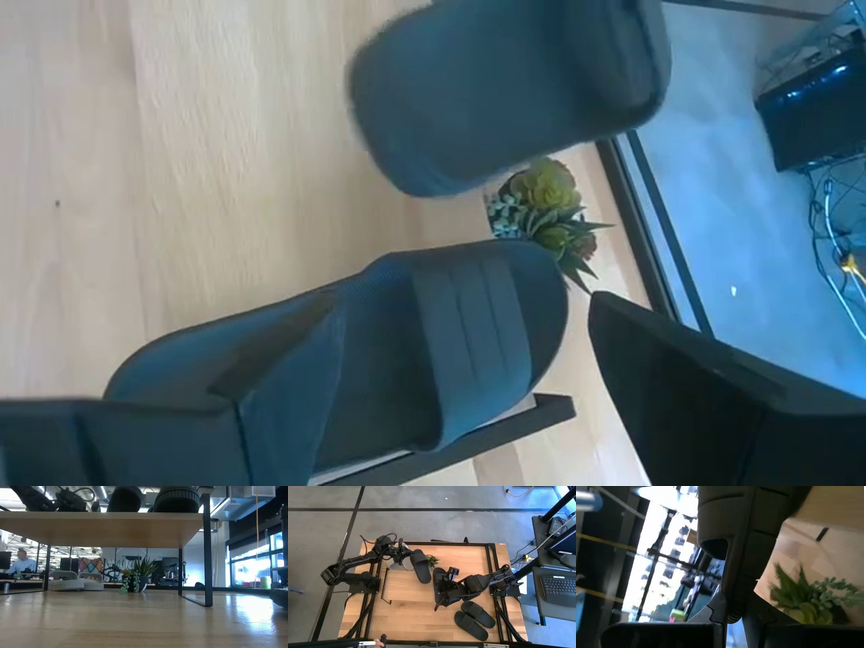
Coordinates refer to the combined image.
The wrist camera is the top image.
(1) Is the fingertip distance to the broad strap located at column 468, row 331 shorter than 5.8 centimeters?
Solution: No.
